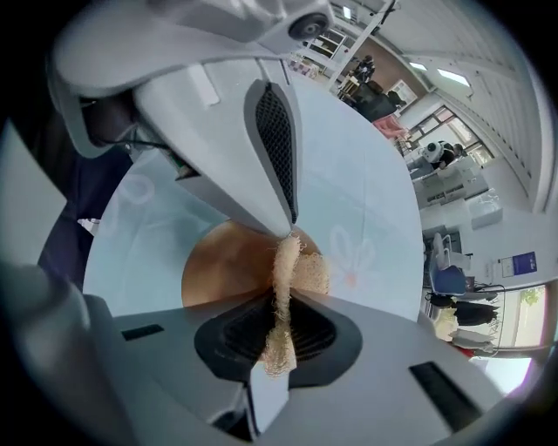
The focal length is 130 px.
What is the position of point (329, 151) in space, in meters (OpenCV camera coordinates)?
(0.094, -0.148, 0.238)

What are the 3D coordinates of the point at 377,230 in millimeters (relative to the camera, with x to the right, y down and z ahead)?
(182, 13, 221)

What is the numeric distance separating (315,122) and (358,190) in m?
0.189

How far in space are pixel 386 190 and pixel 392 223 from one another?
0.293ft

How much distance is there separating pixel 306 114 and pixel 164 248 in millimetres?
374

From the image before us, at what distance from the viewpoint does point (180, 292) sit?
109 mm

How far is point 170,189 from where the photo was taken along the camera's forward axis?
0.130 meters

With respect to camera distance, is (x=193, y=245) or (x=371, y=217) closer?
(x=193, y=245)

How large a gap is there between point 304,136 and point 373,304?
0.335 metres

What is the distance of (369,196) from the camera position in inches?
9.44

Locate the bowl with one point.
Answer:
(222, 266)

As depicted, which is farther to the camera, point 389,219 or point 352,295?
point 389,219

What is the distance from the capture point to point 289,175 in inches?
4.03

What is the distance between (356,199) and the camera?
0.222 metres

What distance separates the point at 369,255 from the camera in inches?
7.80

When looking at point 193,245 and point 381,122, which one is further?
point 381,122

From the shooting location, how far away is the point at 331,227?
0.613 ft

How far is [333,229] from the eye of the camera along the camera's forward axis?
18.7cm
